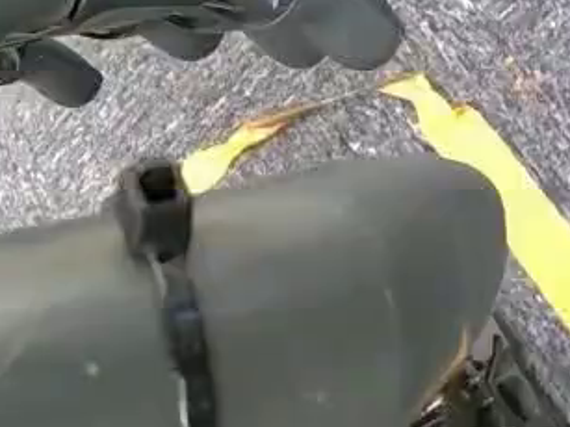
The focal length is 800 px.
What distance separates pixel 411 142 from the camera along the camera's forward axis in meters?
0.67

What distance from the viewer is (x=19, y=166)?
37.79 inches

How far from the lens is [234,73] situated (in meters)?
0.78

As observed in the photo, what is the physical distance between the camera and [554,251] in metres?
0.59

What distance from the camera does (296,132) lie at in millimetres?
730

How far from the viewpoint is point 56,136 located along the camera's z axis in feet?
3.03

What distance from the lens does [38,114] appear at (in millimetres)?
947

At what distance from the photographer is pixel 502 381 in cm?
58.1
